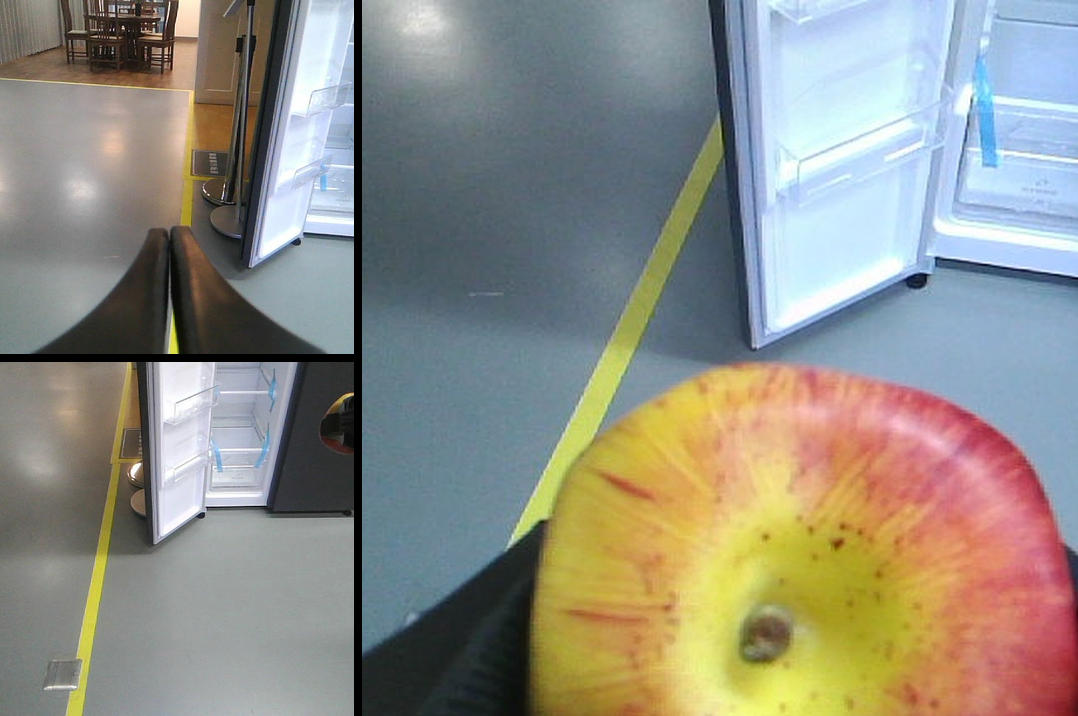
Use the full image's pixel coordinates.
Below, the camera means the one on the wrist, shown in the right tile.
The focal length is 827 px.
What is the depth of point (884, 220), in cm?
142.7
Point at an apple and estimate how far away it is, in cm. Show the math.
Position in the image: (800, 589)
Edges: (537, 584), (1072, 584)
Size in pixels = 1072 - 537 = 535 px
Actual size: about 5.9 cm
Depth = focal length * actual size / size in pixels = 827 * 5.9 / 535 = 9.1 cm
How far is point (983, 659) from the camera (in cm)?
8.7
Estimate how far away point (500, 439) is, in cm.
143.1
